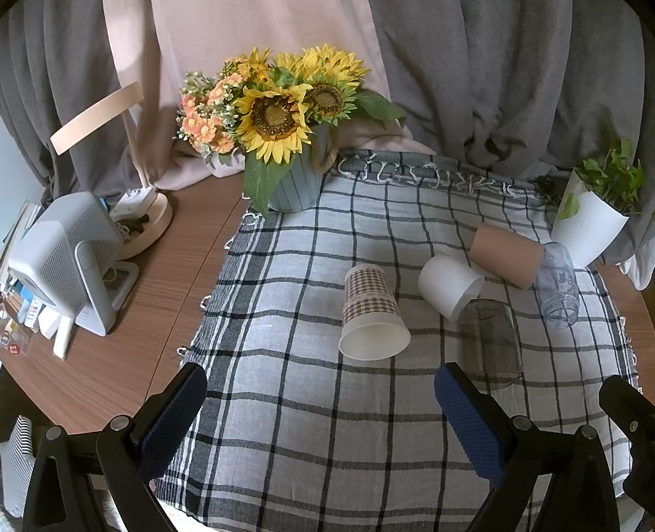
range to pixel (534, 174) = 18.3 inches
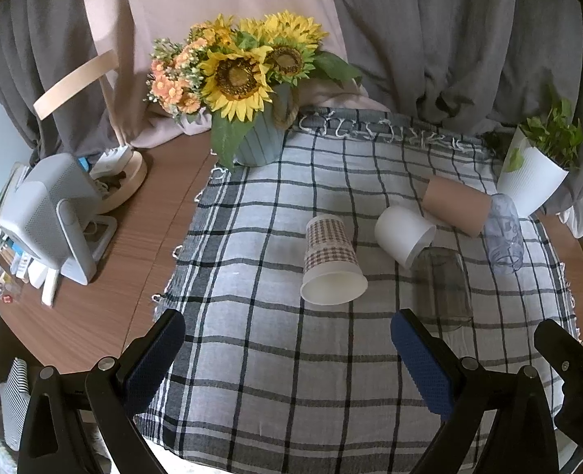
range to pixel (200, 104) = 10.6 inches
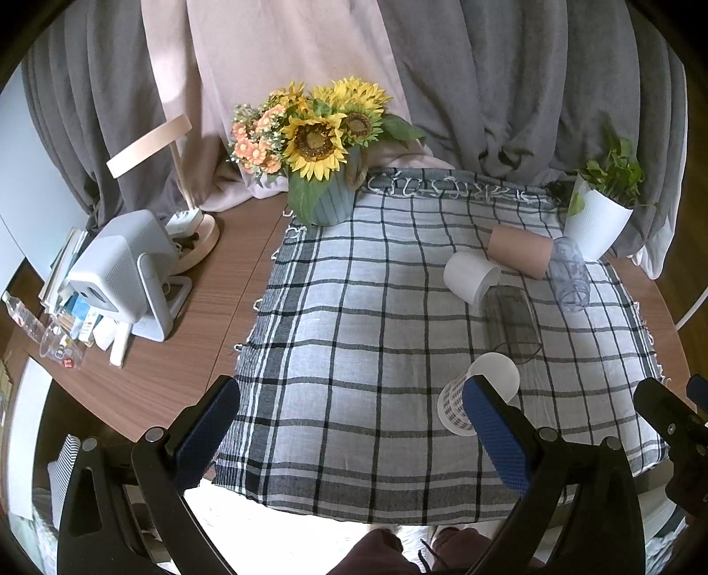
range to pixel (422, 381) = 12.3 inches
